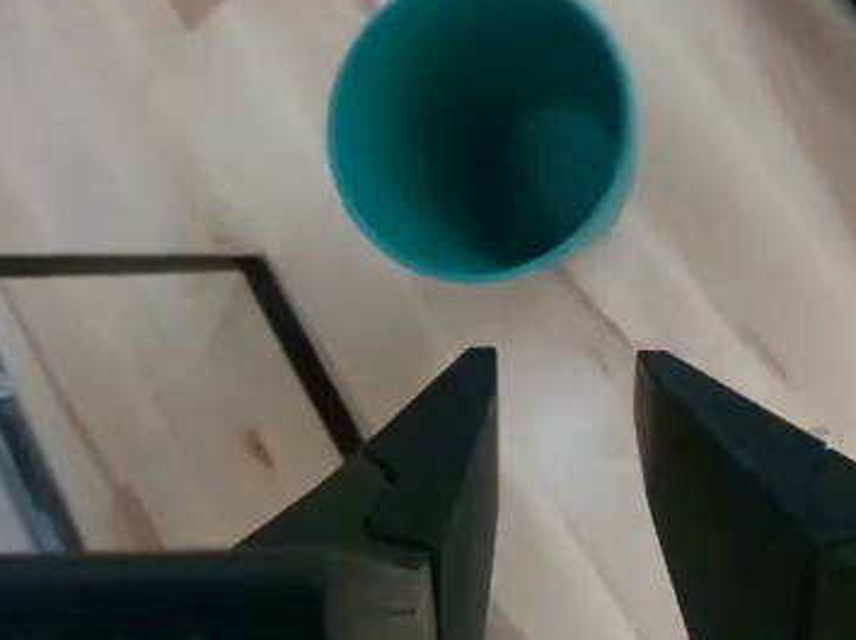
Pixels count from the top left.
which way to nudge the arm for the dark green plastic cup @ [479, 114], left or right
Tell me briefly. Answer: Left for the dark green plastic cup @ [479, 114].
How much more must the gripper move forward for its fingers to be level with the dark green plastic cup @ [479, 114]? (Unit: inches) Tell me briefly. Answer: The dark green plastic cup @ [479, 114] is 7.0 inches ahead.
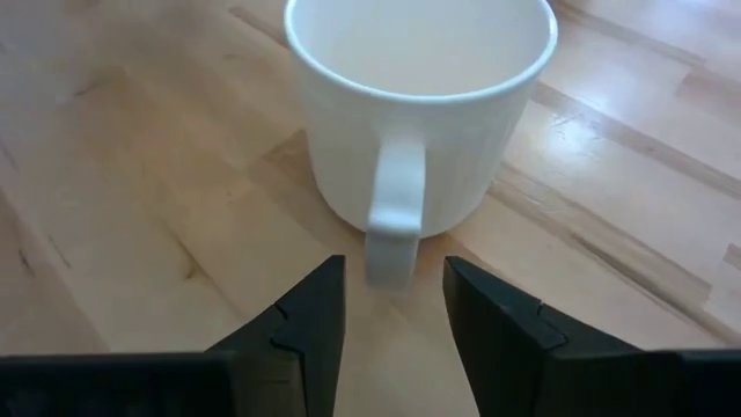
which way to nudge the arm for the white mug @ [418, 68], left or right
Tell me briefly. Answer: Right for the white mug @ [418, 68].
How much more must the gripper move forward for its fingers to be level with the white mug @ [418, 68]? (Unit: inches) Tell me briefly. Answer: The white mug @ [418, 68] is 3.3 inches ahead.
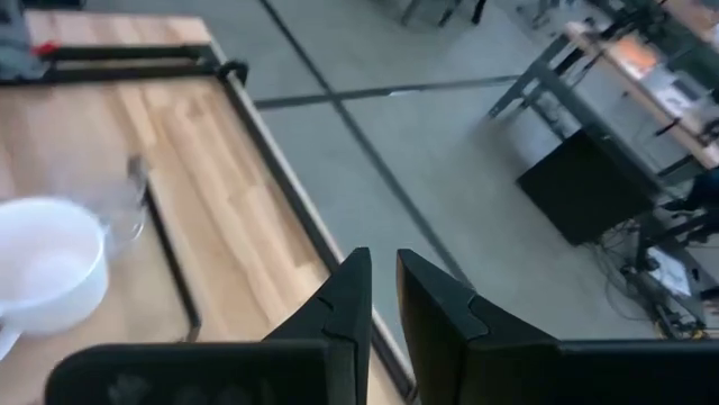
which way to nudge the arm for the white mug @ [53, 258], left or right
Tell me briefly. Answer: Left for the white mug @ [53, 258].
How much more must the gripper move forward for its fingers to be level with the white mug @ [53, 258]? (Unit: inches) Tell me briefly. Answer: The white mug @ [53, 258] is 6.5 inches ahead.
